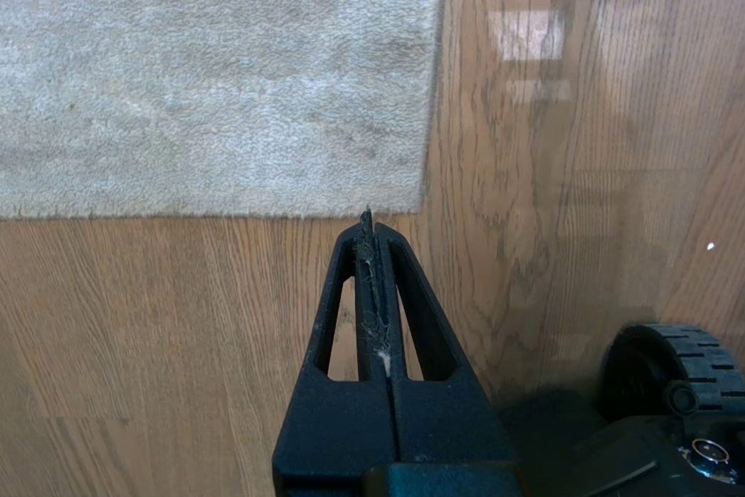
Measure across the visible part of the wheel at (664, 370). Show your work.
Real size ≈ 13.4 cm
Edges: (602, 374), (736, 367)
Size in the image = √((736 − 602)² + (374 − 367)²) = 134 px
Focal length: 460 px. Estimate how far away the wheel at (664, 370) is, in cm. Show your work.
Depth = focal length × real size ÷ size in the image = 460 × 13.4 ÷ 134 = 46.0 cm
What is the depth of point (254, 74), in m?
0.420
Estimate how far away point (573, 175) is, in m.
0.461
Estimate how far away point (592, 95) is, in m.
0.428
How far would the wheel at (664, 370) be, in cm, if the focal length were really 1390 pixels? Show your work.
Depth = focal length × real size ÷ size in the image = 1390 × 13.4 ÷ 134 = 139.0 cm
